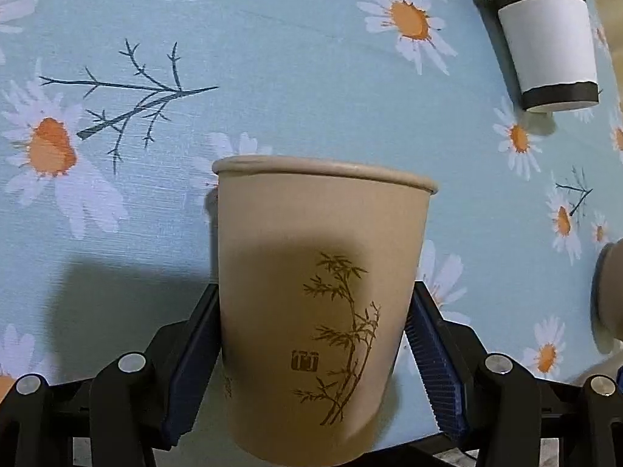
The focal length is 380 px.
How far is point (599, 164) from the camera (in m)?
0.276
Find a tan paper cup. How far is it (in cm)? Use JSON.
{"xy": [317, 242], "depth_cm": 8.5}
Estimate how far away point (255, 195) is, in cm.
8.8
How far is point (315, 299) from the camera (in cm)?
8.6
